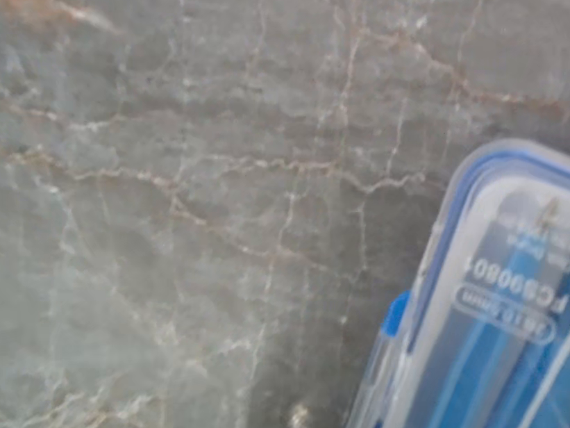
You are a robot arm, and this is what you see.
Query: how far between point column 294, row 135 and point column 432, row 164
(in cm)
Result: 3.1cm
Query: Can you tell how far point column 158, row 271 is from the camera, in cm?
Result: 12.0cm
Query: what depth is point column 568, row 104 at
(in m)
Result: 0.082m
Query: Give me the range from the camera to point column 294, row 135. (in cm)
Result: 10.6cm
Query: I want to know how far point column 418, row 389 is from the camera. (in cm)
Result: 8.3cm
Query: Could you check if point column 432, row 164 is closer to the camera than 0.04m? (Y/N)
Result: N
